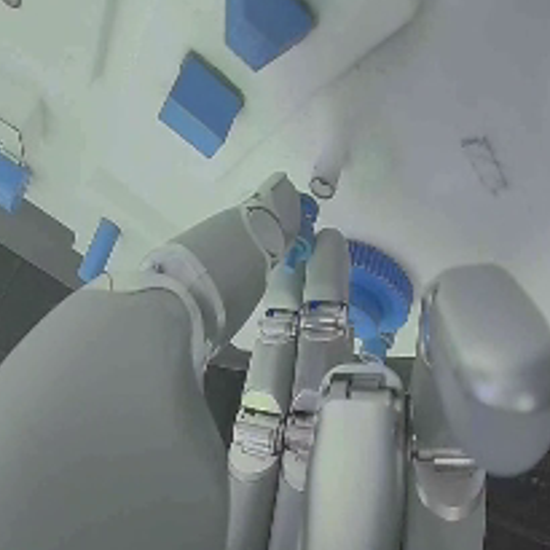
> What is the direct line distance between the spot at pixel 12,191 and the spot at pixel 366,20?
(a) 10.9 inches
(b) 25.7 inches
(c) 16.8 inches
a
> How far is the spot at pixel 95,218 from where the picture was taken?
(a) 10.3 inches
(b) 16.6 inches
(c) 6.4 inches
a
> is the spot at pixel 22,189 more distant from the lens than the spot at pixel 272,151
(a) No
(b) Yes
b
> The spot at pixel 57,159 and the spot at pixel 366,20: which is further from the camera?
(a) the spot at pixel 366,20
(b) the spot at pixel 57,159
b
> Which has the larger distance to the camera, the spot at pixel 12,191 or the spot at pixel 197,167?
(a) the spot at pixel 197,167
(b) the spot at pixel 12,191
b
